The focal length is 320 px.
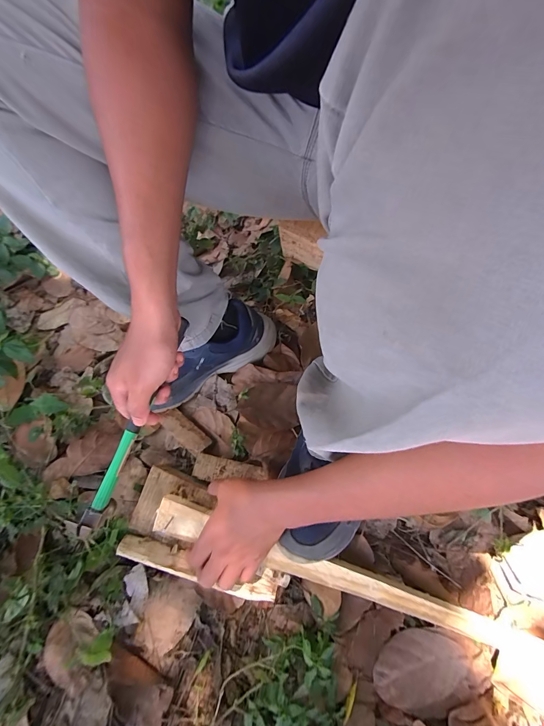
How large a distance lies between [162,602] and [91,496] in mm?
175

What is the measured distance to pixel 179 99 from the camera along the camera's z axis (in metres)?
0.277

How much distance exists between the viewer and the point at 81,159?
32.7cm

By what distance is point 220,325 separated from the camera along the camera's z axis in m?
0.477

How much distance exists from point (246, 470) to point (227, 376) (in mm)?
165

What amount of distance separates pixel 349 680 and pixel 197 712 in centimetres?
17.9

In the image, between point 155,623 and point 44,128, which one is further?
point 155,623

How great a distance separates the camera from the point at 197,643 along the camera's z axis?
0.396 meters

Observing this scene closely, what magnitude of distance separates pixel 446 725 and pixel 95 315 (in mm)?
771

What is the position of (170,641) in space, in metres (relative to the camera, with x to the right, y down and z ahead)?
(-0.125, 0.344, 0.394)

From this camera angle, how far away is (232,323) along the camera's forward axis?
0.484 metres

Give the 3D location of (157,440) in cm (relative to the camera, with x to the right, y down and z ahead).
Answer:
(-18.3, 12.3, 50.8)

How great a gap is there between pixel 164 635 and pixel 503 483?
16.91 inches

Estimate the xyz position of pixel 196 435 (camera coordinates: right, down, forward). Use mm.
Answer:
(-119, 114, 501)

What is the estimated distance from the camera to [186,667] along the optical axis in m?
0.387

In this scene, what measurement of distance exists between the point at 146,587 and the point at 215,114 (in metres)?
0.567

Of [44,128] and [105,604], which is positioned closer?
[44,128]

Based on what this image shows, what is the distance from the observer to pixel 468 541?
408 mm

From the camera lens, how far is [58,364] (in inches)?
23.34

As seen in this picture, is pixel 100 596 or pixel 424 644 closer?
pixel 424 644

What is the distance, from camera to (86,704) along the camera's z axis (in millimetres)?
368
